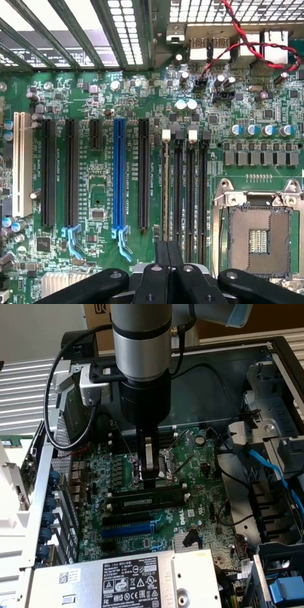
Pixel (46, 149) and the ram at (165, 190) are 10.5 cm apart.
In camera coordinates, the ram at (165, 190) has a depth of 19.7 cm.
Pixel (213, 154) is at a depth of 21.0 cm.
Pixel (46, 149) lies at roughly 20.7 cm from the camera.
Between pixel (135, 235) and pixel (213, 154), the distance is 9.5 cm.
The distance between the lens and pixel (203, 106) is 21.2 cm.
